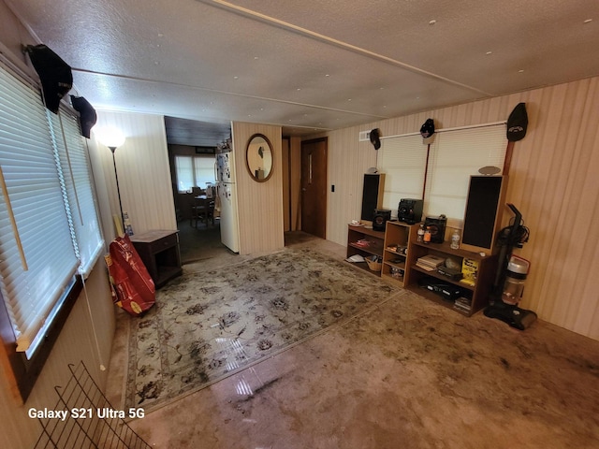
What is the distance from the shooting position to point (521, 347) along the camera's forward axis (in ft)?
6.60

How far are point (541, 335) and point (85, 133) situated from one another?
4.53 m

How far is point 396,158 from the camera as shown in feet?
11.6

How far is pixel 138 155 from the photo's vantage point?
3193 mm

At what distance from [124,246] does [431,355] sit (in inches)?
122

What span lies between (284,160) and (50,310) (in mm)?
4847

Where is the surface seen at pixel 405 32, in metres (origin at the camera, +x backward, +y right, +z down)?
(-1.34, 0.60, -1.09)

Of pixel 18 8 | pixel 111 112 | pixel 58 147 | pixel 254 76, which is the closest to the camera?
pixel 18 8

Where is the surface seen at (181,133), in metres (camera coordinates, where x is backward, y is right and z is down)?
(-5.00, -2.51, -1.93)

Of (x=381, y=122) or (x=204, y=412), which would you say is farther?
(x=381, y=122)

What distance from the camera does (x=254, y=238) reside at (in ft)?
14.1

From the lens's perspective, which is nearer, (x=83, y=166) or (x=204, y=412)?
(x=204, y=412)

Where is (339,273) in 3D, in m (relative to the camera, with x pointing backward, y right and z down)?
(-3.42, 0.58, 0.71)

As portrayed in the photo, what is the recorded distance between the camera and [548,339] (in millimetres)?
2127

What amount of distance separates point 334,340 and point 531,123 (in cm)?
282

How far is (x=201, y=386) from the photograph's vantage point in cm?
165

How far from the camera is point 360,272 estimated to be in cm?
346

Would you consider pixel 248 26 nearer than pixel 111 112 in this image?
Yes

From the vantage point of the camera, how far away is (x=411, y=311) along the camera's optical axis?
2506 millimetres

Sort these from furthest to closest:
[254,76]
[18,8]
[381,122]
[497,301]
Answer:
[381,122] → [497,301] → [254,76] → [18,8]

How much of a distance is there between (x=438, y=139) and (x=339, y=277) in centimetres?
221

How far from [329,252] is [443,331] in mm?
2322

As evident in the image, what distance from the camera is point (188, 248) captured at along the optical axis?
4570 millimetres
